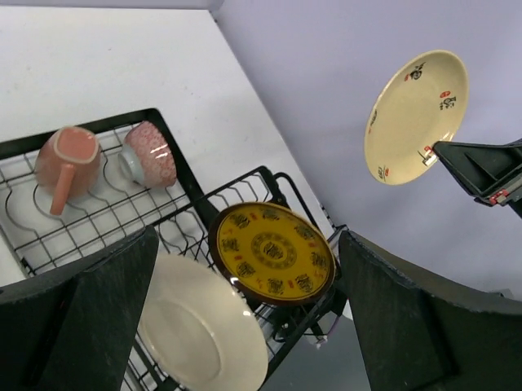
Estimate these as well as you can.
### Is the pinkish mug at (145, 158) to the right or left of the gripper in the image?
Left

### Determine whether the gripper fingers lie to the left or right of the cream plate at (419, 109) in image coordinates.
Left

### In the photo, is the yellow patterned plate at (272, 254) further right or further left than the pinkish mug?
Right

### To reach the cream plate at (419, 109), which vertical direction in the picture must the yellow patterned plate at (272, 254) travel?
Up

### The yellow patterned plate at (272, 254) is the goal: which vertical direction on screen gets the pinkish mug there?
Down

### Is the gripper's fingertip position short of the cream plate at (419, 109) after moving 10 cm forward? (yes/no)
Yes

